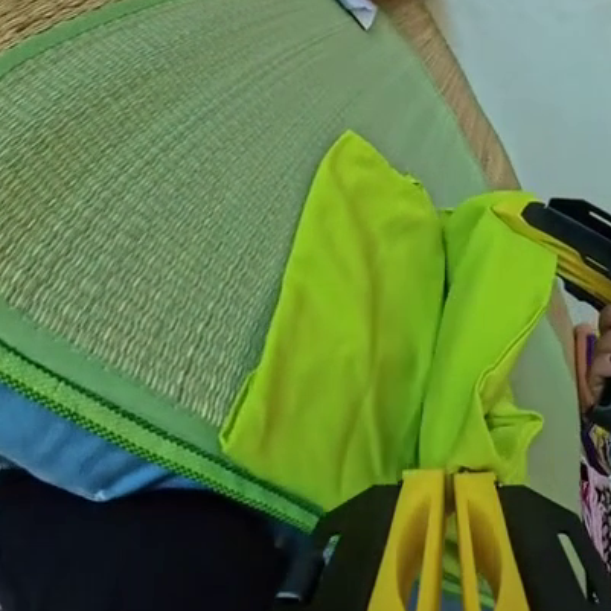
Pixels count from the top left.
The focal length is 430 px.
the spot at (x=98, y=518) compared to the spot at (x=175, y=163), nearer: The spot at (x=98, y=518).
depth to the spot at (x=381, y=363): 383 mm.
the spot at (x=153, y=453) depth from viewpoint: 237 mm.
